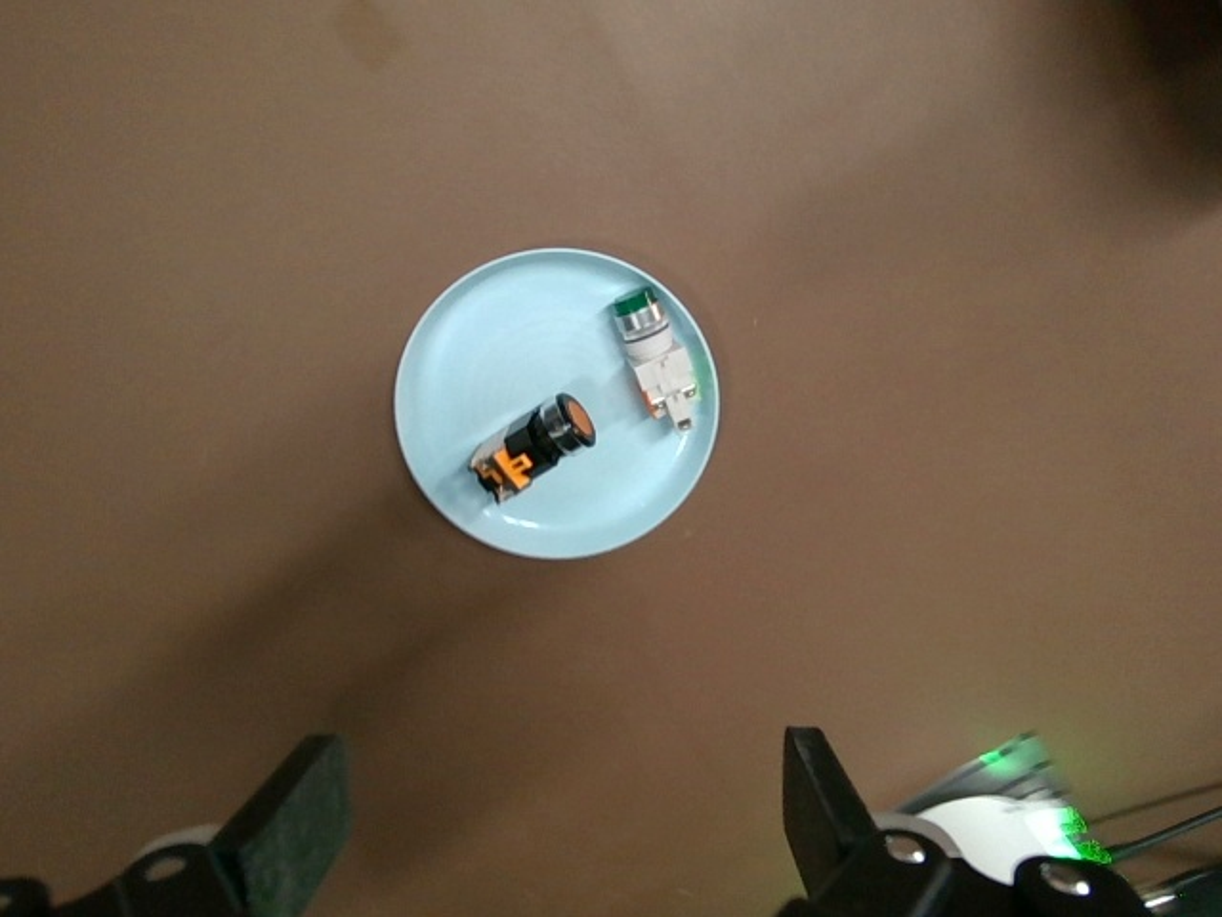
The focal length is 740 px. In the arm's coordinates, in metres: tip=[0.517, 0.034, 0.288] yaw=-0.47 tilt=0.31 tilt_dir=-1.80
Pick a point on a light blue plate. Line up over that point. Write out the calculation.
Light blue plate: at (520, 333)
Going straight down, the gripper lands at: (560, 399)
Gap right in the picture ~ -0.020 m
Gap up in the picture ~ 0.033 m
Picture right, in the arm's axes = (cos(yaw), sin(yaw)) = (cos(-0.47), sin(-0.47)) = (0.892, -0.453)
Picture up, in the arm's axes = (-sin(yaw), cos(yaw)) = (0.453, 0.892)
Move = gap right * picture right + gap up * picture up = -0.020 * (0.892, -0.453) + 0.033 * (0.453, 0.892) = (-0.003, 0.038) m
Target = tip + move = (0.517, 0.034) + (-0.003, 0.038) = (0.514, 0.072) m
Distance to move = sqrt((-0.003)**2 + 0.038**2) = 0.038 m
Already lined up (within 0.02 m)? 0.038 >= 0.02, so no
